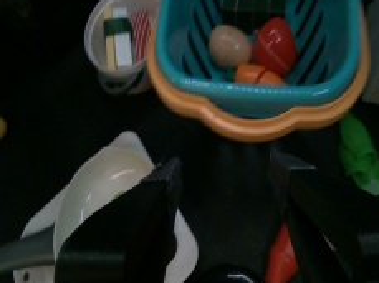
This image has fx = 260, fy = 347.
The camera is separated from the small bowl @ column 123, row 32 by 336 millimeters.
In the real scene, the basket @ column 182, row 82 and the egg @ column 230, row 44 are separated by 132 millimeters, point to point.
Edge to edge, the egg @ column 230, row 44 spans 51 millimeters.
